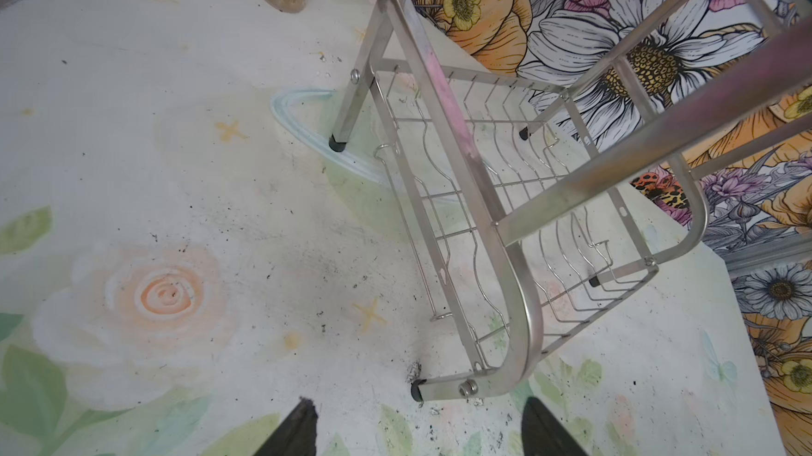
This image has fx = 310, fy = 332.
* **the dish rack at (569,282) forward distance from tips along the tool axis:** 276 millimeters
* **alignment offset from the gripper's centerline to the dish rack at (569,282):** right by 191 millimeters, then down by 138 millimeters
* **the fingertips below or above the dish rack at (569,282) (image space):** below
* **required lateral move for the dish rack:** right
